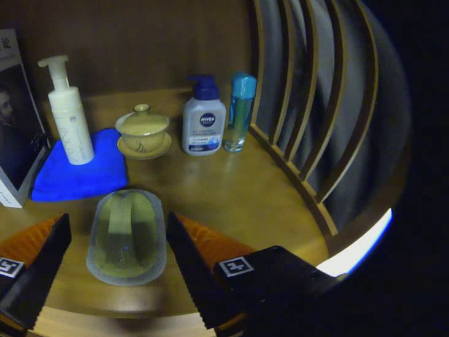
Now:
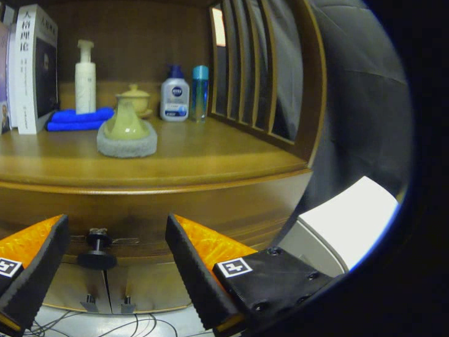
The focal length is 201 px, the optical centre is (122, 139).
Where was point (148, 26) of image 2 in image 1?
[154, 3]
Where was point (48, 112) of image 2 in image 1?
[31, 165]
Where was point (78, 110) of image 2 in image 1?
[70, 156]
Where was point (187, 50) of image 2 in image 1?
[219, 38]
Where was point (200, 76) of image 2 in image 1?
[242, 92]
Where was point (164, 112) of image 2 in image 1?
[188, 146]
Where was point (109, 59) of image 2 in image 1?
[102, 60]
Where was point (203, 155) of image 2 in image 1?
hidden
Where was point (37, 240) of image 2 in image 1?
on the gripper
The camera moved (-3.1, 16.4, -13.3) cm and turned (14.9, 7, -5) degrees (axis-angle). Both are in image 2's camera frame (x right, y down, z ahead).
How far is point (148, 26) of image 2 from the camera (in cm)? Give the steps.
Same point in image 1: (154, 3)
Lens distortion: too large to triangulate
Depth by eye ≈ 43.6 cm
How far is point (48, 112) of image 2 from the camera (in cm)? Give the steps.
Same point in image 1: (31, 165)
Lens distortion: too large to triangulate
Depth by eye ≈ 38.6 cm
